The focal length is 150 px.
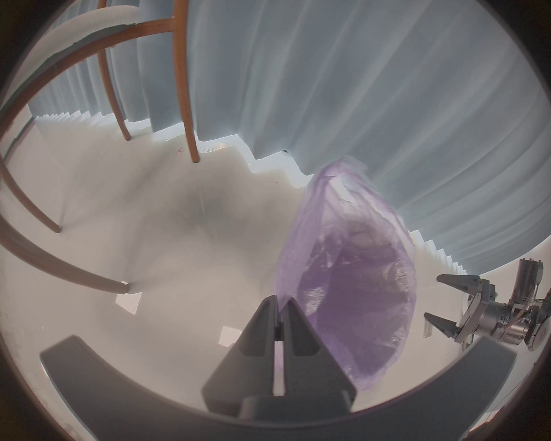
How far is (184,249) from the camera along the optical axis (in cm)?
32.6

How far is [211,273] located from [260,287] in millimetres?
122

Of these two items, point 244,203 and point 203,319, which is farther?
point 244,203

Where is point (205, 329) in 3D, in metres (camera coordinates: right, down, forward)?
(-0.156, 0.243, 0.267)

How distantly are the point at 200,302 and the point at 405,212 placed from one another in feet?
2.859

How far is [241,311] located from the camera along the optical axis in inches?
12.08

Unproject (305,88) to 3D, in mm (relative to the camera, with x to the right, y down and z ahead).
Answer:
(79, -349, 306)

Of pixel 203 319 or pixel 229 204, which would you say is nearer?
pixel 203 319

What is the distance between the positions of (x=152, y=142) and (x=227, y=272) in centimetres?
54.5

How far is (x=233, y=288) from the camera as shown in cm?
32.5

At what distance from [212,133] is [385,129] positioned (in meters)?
0.554

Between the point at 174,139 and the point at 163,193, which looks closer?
the point at 163,193

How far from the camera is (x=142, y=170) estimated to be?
363 mm

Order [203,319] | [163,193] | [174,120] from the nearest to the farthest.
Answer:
[203,319], [163,193], [174,120]

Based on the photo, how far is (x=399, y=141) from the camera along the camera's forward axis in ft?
1.005

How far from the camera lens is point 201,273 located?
316 mm

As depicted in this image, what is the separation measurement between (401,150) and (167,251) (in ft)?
2.198

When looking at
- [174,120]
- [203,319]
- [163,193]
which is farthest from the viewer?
[174,120]

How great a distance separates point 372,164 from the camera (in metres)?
0.406

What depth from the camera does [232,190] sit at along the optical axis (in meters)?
0.432

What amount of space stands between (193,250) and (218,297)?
0.126 metres

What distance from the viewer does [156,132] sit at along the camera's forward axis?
1.414 feet

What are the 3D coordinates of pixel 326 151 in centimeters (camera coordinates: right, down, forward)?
(15.2, -20.6, 40.4)
